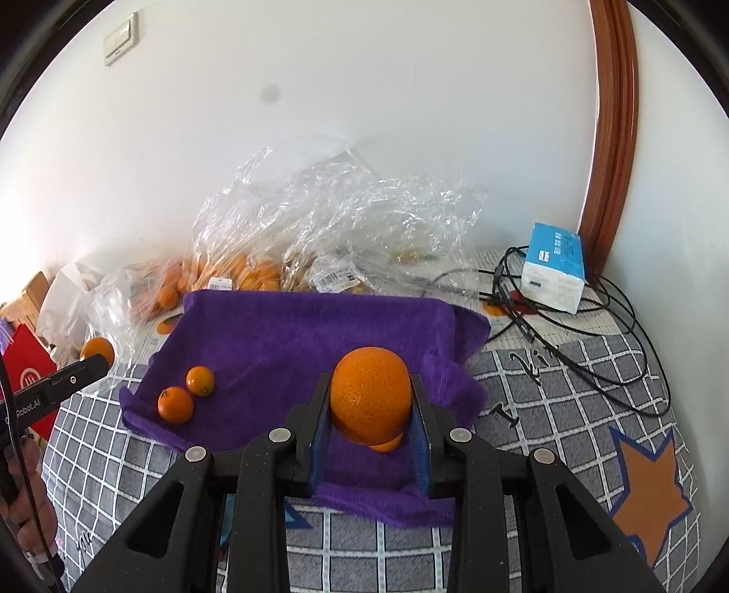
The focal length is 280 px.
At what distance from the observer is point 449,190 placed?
0.281 metres

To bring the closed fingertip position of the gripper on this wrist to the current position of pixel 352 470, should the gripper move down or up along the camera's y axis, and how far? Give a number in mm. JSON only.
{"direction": "down", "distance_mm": 95}

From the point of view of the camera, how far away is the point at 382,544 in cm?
16.0

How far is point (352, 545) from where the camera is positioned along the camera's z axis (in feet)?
0.527

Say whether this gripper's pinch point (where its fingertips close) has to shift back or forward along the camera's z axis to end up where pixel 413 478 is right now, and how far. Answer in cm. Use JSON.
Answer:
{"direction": "forward", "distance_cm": 6.6}

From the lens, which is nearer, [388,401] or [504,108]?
[388,401]

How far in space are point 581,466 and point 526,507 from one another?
0.698 ft

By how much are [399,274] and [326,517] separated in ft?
0.925

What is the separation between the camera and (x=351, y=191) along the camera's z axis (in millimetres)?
350

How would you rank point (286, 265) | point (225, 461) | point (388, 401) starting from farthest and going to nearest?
point (286, 265) > point (388, 401) > point (225, 461)

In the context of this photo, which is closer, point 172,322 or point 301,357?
point 301,357

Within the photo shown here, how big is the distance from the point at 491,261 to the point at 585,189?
24.6cm

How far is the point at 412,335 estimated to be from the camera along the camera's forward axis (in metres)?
0.298

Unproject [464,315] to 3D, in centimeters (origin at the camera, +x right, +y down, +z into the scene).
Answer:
(10.2, 0.5, 29.4)

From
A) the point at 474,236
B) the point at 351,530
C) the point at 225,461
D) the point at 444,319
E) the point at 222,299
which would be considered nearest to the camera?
the point at 225,461

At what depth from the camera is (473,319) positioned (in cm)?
29.0

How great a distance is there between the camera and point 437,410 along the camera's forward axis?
0.291 ft

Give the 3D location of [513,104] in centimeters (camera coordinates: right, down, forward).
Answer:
(20.9, -30.0, 28.7)

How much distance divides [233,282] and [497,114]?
1.477ft

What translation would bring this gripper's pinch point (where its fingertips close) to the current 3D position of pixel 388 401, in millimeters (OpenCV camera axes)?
(5, -6, -37)

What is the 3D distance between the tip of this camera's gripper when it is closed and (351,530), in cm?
14.2

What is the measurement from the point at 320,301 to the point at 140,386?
24.5cm

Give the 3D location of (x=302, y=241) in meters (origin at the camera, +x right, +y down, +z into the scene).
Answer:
(-0.095, -0.098, 0.379)

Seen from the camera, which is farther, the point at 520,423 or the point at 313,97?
the point at 313,97

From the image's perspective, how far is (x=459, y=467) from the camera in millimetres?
65

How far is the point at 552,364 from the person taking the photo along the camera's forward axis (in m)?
0.260

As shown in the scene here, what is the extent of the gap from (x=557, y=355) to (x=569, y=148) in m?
0.340
